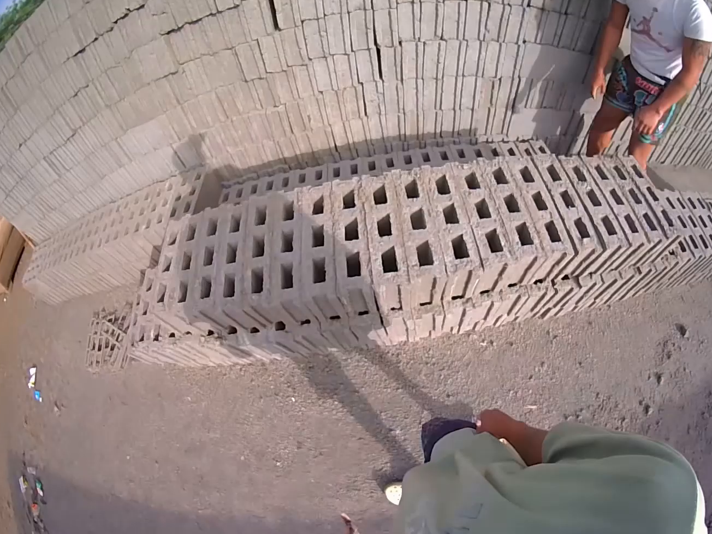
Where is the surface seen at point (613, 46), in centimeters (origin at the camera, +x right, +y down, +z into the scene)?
(112.7, -107.0, 94.9)

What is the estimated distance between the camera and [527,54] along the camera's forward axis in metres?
1.225

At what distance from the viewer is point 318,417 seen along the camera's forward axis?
1361 mm

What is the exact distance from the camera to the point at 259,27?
111.6 centimetres

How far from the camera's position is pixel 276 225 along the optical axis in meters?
1.030

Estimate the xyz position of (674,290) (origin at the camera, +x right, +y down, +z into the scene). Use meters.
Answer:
(1.737, 0.095, 1.218)

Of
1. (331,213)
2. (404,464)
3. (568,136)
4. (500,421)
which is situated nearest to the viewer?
(500,421)

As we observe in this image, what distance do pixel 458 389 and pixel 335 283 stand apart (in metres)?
0.785

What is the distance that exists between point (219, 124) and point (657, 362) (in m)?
2.575

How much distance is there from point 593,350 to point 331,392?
123.1cm

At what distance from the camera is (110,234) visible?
1.651m

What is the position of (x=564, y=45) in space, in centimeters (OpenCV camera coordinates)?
(94.8, -111.1, 112.4)

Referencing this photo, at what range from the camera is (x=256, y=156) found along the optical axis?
1.806 meters

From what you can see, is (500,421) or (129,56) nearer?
(500,421)

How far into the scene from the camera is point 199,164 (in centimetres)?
177.5

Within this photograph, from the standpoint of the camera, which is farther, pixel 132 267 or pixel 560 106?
pixel 132 267

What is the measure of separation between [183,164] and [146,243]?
501 millimetres

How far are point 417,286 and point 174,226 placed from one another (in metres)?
0.932

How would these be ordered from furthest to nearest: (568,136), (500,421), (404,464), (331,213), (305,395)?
1. (568,136)
2. (305,395)
3. (404,464)
4. (331,213)
5. (500,421)

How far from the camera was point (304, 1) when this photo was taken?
1.046m

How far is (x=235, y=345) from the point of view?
3.776ft

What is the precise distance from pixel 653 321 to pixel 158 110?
2.808m
